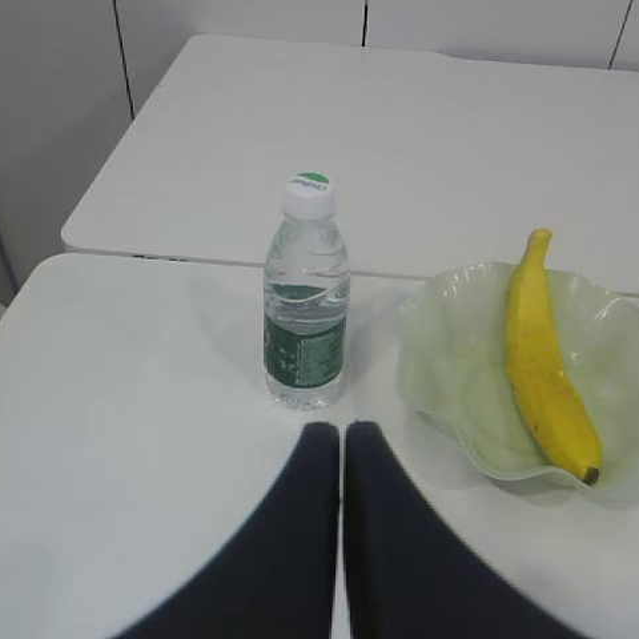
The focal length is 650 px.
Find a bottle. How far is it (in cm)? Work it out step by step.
Position in the image: (306, 313)
Endpoints: (263, 288), (349, 291)
Span in pixels = sqrt((349 - 263)**2 + (291 - 288)**2) = 86 px
Physical span ~ 5.5 cm
Distance = focal length * physical span / span in pixels = 650 * 5.5 / 86 = 41.6 cm
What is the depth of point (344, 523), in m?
0.106
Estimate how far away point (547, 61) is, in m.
1.060
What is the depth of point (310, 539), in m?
0.080
